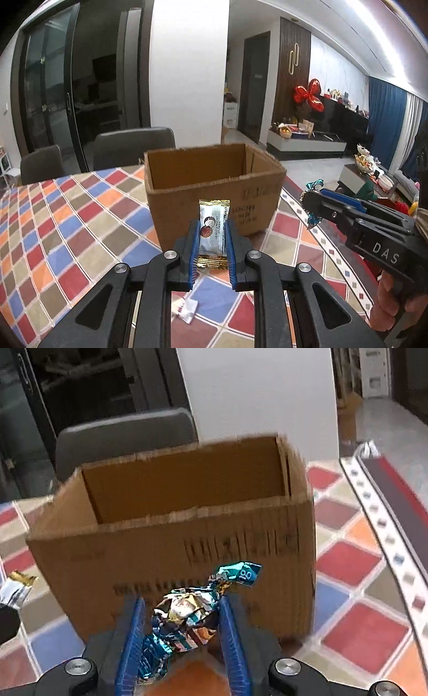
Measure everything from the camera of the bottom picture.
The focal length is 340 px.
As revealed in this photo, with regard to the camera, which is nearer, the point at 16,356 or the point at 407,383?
the point at 16,356

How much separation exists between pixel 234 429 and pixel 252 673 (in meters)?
1.33

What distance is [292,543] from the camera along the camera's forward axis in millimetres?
235

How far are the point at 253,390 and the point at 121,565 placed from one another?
3.777ft

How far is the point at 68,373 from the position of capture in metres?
2.98

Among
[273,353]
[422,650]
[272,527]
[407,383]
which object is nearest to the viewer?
[272,527]

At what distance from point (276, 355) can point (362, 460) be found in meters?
0.78

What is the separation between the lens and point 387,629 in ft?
0.93

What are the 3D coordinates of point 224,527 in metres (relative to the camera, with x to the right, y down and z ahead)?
(0.007, 0.004, 0.229)

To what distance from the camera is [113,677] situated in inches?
2.93

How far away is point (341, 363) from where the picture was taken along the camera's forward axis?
3192 mm

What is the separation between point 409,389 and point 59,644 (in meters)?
3.35

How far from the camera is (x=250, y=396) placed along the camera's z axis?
1.26 metres

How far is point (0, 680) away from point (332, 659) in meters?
0.35

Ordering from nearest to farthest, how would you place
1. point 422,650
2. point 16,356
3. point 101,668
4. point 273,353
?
point 101,668 < point 422,650 < point 273,353 < point 16,356

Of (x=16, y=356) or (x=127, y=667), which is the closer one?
(x=127, y=667)

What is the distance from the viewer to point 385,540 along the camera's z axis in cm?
38.7

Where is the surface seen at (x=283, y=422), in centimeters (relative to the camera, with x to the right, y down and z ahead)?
(28.5, -39.6, 130.9)

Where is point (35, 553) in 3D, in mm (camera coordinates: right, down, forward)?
(-145, 28, 251)

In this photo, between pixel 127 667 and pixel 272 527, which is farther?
pixel 272 527

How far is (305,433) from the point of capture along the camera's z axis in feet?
4.36

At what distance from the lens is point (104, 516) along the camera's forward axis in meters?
0.39
